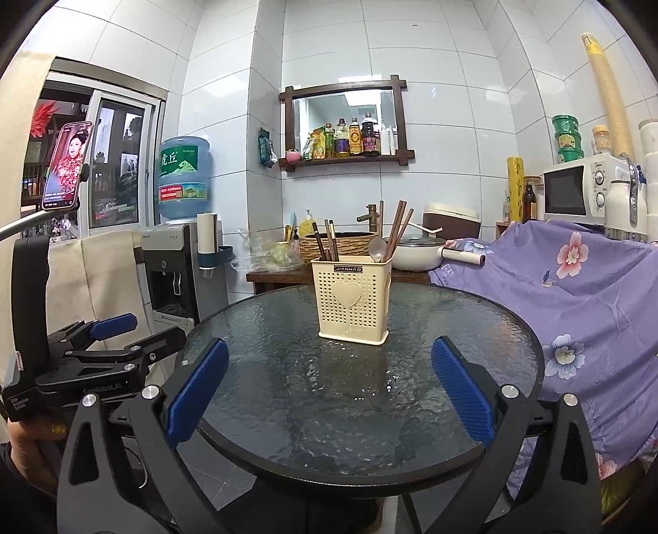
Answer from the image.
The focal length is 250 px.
Along the viewing direction, how far away is point (212, 264), in cm?

98.3 cm

Compared with point (452, 426), is point (149, 192) farther from the camera? Reply YES or NO.

YES

Which of point (298, 454) and point (441, 273) is at the front, depth-wise?

point (298, 454)

Tell me the distance from the viewpoint to point (375, 411). Measure in cm.

27.5 cm

Looking at this photo, what's the depth of point (381, 73), in cm?

119.3 cm

Calculate the distance from point (452, 426) to point (375, 411). Measure in cm.

10.0 cm

